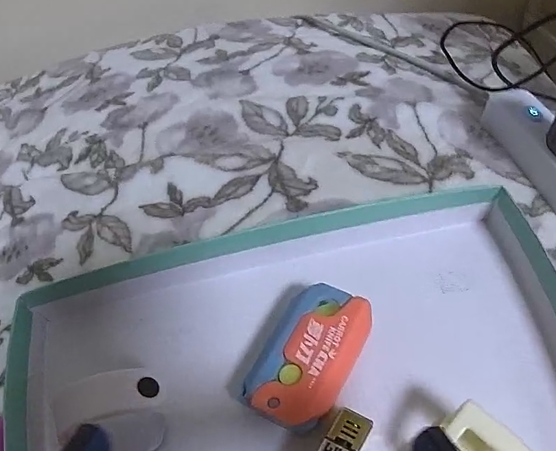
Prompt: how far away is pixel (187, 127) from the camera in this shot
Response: 327 mm

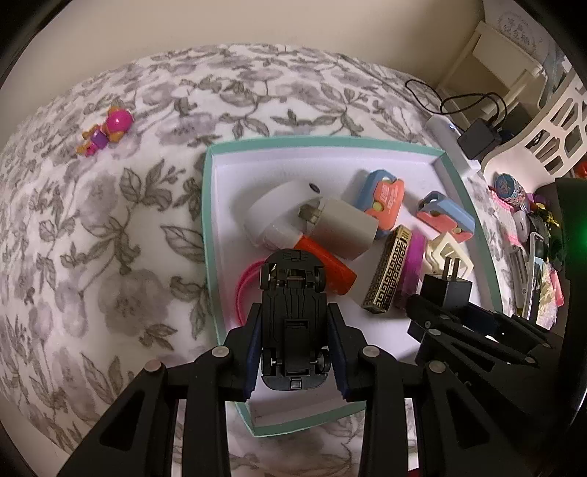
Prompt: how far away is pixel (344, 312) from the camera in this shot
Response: 177 mm

